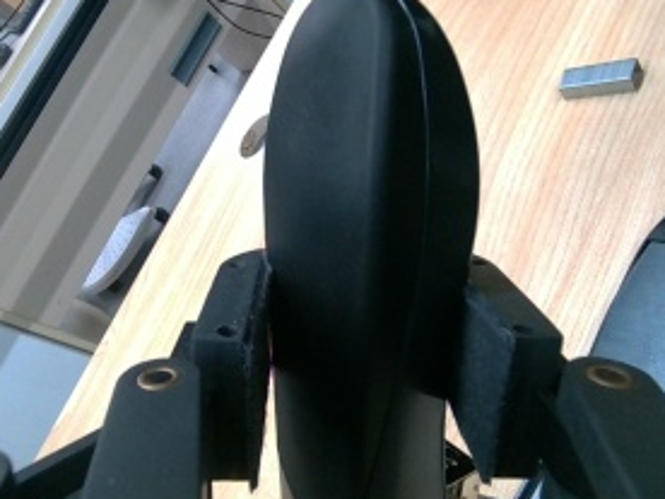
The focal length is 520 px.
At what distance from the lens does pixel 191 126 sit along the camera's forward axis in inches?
85.17

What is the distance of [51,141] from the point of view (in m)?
1.31

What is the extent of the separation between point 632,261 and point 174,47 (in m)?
1.49

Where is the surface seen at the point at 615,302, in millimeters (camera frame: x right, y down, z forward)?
(111, 21, 213)

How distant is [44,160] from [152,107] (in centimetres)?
33.7

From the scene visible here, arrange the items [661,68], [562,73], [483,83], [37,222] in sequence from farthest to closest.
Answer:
[37,222], [483,83], [562,73], [661,68]

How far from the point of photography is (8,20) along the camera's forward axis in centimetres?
154.4

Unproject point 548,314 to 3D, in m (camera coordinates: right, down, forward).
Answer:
(0.097, 0.030, 0.243)

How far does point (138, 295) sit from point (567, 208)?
0.41 meters

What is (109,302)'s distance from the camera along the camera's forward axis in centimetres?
192.9

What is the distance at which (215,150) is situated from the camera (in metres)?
0.56

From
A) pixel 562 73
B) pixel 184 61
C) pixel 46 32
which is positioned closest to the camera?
pixel 562 73

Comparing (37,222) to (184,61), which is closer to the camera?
(37,222)

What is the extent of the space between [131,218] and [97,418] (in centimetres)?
157.8

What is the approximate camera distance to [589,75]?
0.906 ft

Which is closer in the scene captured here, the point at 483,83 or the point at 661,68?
the point at 661,68

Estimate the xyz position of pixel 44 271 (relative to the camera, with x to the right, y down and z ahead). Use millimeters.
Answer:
(-778, 58, 1356)

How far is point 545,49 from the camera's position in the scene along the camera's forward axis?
315mm

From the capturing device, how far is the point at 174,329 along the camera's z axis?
0.45 m

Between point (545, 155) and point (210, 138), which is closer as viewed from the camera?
point (545, 155)

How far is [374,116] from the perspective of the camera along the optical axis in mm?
66

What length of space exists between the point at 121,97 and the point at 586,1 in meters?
1.35

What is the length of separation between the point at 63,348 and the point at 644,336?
58.13 inches
